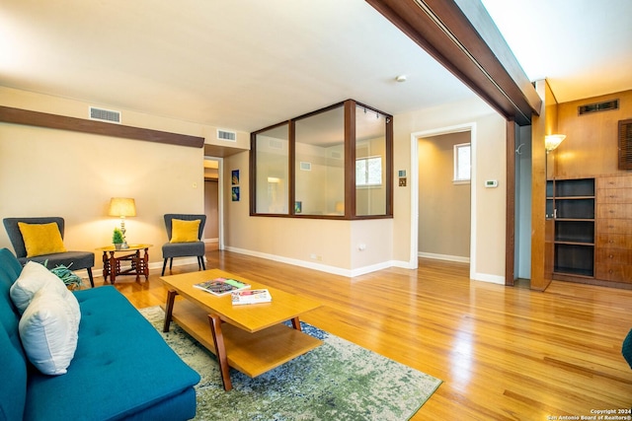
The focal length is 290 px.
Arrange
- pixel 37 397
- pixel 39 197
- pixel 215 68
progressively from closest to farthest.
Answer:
pixel 37 397 → pixel 215 68 → pixel 39 197

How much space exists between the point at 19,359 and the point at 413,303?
10.2 ft

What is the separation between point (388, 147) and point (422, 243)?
2324 millimetres

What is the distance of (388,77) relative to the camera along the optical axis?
11.9 feet

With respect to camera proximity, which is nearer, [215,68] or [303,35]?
[303,35]

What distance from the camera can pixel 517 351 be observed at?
85.6 inches

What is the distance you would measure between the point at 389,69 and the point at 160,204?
14.0ft

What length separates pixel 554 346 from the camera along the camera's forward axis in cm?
225

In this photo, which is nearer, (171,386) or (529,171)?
(171,386)

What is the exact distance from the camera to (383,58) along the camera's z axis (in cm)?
315

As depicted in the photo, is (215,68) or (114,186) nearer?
(215,68)

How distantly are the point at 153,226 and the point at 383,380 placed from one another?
469cm

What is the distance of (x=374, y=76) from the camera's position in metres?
3.61

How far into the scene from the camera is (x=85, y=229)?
4.46m

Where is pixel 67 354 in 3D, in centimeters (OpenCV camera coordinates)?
(-102, 59, 121)

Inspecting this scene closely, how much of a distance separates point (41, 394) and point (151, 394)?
36cm

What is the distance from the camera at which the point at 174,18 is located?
2496 mm

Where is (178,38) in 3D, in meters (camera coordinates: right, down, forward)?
(-1.30, -1.63, 2.79)

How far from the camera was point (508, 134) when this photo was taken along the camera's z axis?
13.1 ft

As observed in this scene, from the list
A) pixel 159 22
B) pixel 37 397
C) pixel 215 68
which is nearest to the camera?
pixel 37 397

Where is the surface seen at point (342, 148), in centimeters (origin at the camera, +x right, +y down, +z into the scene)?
(43, -101, 479)

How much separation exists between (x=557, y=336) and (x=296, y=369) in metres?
2.17

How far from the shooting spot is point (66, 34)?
8.91ft
